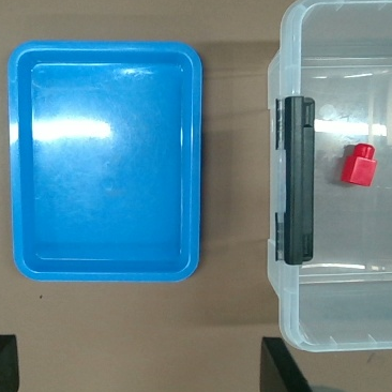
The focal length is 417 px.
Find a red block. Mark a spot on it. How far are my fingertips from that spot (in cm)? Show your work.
Where the fingertips would meet: pixel (139, 361), depth ~ 16.4 cm
Red block: pixel (359, 166), depth ~ 57.3 cm
Forward = object depth - fingertip depth = 57.3 - 16.4 = 40.9 cm
Right of the fingertips ~ 28.0 cm
Down from the fingertips ~ -11.5 cm
Straight-line distance = sqrt(forward**2 + right**2 + down**2) = sqrt(40.9**2 + 28.0**2 + (-11.5)**2) = 50.9 cm
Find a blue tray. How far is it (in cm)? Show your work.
Location: (23, 156)
Opposite edges: (105, 42), (105, 281)
Span in the image = 281 - 42 = 239 px
Physical span ~ 33.3 cm
Distance from the camera = focal length * physical span / span in the image = 417 * 33.3 / 239 = 58.1 cm
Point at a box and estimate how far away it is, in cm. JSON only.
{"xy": [290, 298], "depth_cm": 45.5}
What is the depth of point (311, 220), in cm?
44.7
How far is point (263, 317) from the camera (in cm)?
63.7
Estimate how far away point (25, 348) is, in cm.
63.6
